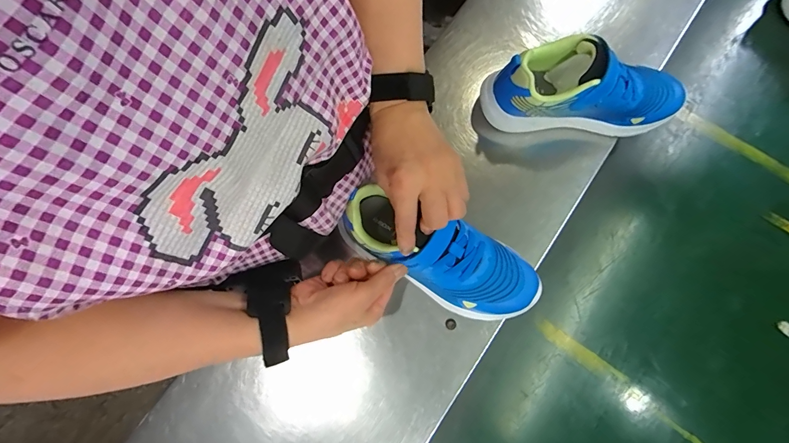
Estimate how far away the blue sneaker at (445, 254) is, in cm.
38.3
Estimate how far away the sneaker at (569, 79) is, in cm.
42.9
